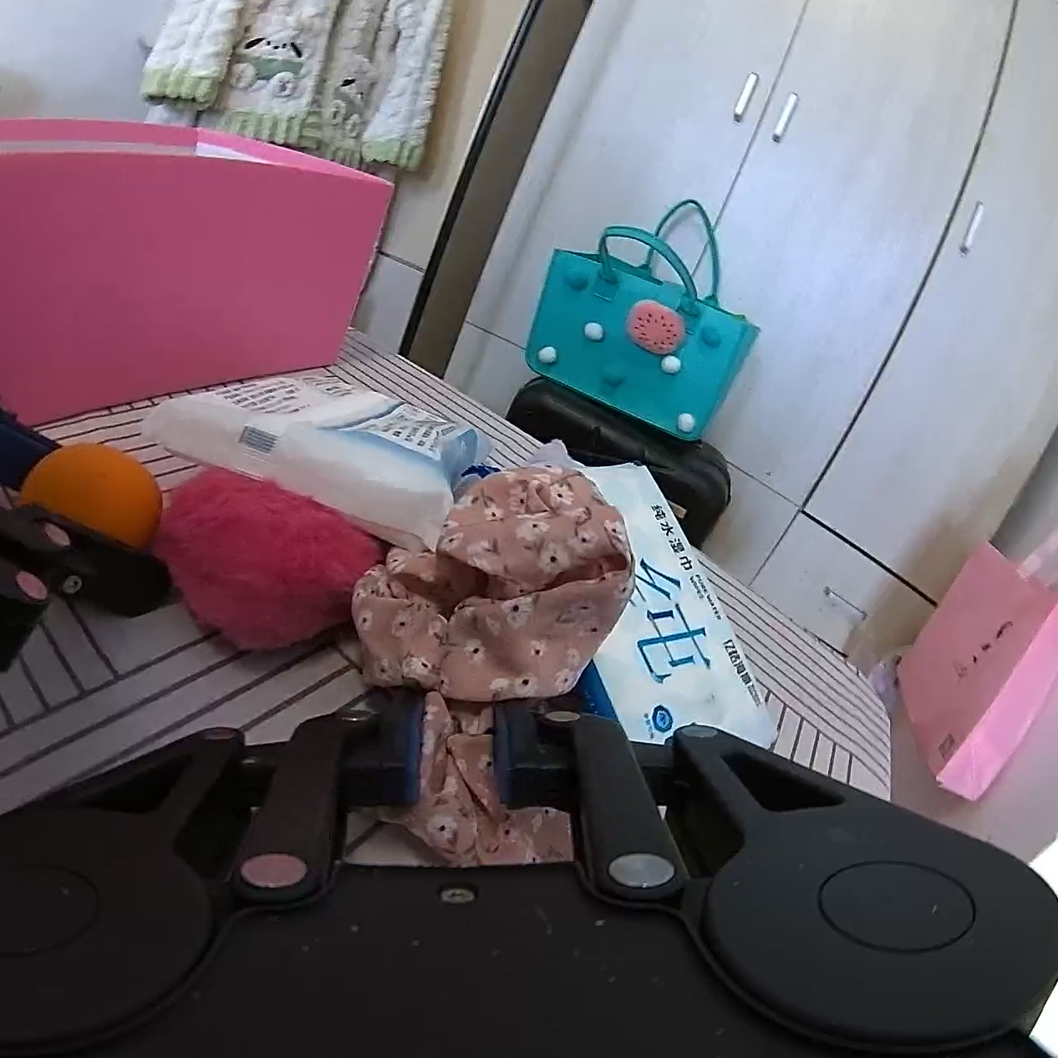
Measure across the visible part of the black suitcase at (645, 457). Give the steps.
Real size ≈ 33.9 cm
Opposite edges: (531, 380), (723, 509)
Size in the image = √((723 − 531)² + (509 − 380)²) = 231 px
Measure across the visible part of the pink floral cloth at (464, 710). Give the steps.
Real size ≈ 8.0 cm
Opposite edges: (434, 848), (519, 470)
Size in the image = √((519 − 434)² + (848 − 470)²) = 387 px
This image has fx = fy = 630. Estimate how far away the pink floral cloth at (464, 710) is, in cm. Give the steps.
Depth = focal length × real size ÷ size in the image = 630 × 8.0 ÷ 387 = 13.0 cm
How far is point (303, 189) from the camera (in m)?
0.243
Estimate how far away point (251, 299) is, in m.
0.266
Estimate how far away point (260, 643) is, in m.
0.155
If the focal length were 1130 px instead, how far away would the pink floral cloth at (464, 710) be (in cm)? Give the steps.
Depth = focal length × real size ÷ size in the image = 1130 × 8.0 ÷ 387 = 23.4 cm
